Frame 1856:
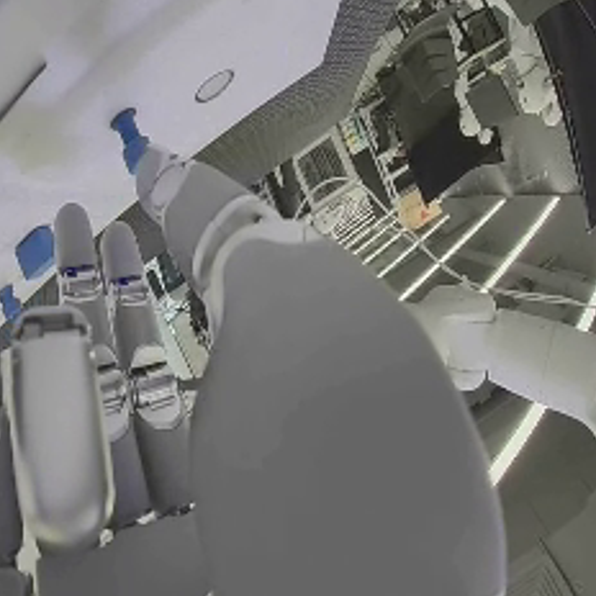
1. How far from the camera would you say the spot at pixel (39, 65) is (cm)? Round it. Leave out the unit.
5
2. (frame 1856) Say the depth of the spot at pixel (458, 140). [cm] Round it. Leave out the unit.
285
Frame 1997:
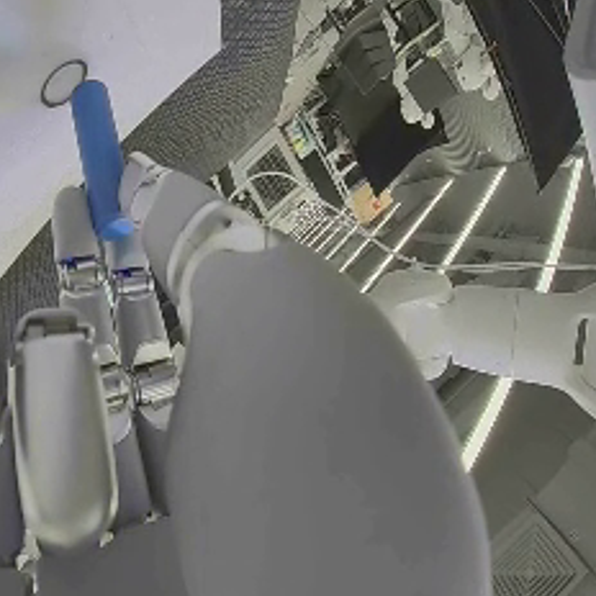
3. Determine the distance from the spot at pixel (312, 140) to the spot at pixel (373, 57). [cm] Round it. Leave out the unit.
130
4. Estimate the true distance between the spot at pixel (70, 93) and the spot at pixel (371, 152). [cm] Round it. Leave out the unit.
298
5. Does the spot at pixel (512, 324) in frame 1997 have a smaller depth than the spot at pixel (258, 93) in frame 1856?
no
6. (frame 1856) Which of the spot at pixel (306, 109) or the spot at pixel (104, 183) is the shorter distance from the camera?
spot at pixel (104, 183)
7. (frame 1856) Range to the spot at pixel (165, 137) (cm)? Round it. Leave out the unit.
17
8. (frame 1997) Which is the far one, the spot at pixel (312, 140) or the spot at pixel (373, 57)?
spot at pixel (312, 140)
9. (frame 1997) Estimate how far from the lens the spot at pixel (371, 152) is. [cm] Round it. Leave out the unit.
286
